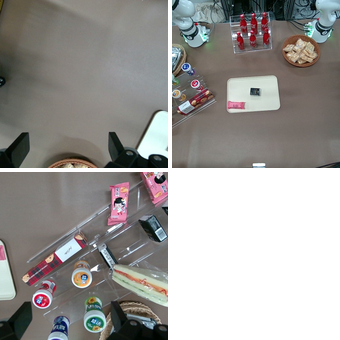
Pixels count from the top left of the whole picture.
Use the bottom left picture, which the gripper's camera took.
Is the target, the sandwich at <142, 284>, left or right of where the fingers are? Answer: From what I can see, right.
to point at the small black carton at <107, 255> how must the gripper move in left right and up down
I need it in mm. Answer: You'd go 82 millimeters to the right and 28 millimeters up.
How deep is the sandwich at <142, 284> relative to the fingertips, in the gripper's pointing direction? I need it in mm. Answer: That'd be 155 millimeters.
